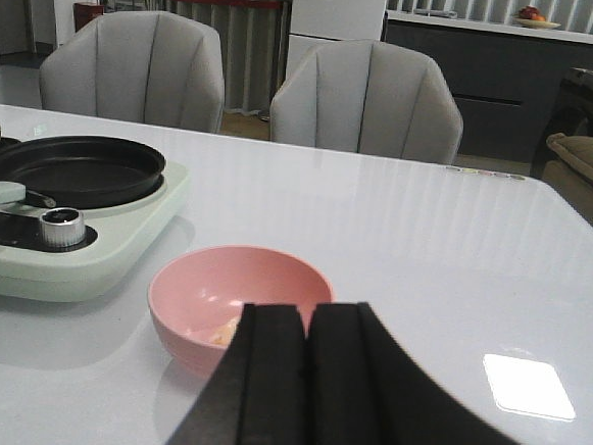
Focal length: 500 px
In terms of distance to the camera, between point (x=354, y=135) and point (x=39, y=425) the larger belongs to point (x=354, y=135).
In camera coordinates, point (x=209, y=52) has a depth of 1.3 m.
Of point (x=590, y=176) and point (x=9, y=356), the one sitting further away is point (x=590, y=176).
